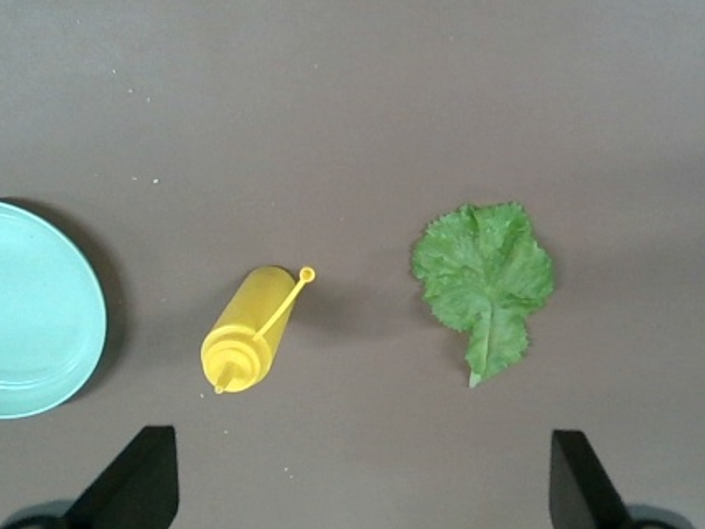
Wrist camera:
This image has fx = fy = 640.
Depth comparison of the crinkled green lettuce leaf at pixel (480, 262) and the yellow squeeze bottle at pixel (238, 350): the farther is the crinkled green lettuce leaf.
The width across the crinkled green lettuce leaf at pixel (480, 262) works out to 110 mm.
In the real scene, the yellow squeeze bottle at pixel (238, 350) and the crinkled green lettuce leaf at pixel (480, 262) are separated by 227 mm, point to point.
